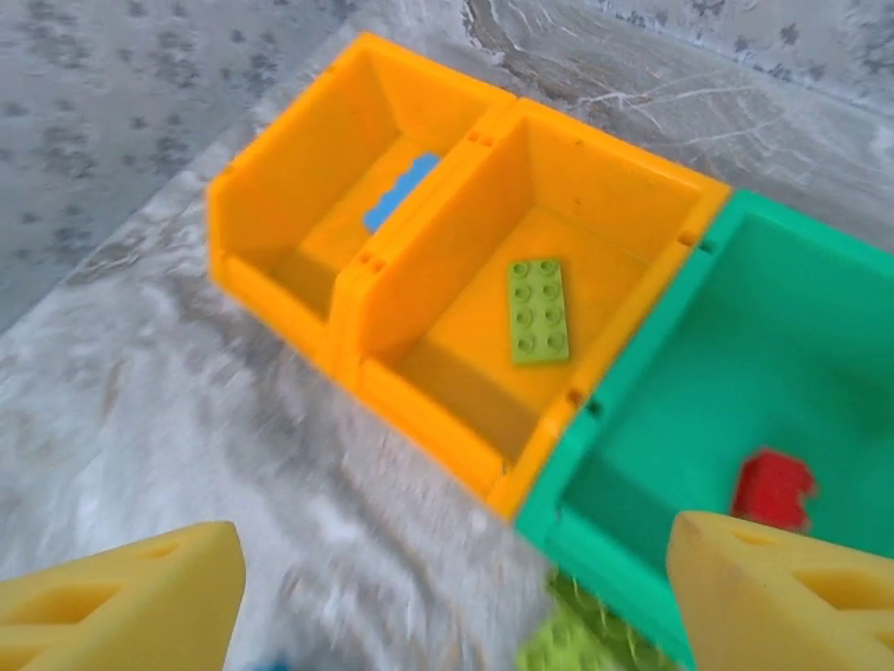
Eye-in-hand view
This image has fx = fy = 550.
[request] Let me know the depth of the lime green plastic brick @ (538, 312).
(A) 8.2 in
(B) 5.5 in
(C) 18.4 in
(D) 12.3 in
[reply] (D) 12.3 in
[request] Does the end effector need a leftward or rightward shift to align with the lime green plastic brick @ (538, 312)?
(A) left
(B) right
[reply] (B) right
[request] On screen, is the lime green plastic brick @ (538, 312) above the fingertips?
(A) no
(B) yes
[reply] (B) yes
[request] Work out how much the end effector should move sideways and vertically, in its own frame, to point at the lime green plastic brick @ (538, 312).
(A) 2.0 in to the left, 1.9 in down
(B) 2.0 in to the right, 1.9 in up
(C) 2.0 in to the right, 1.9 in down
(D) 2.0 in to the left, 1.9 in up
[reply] (C) 2.0 in to the right, 1.9 in down
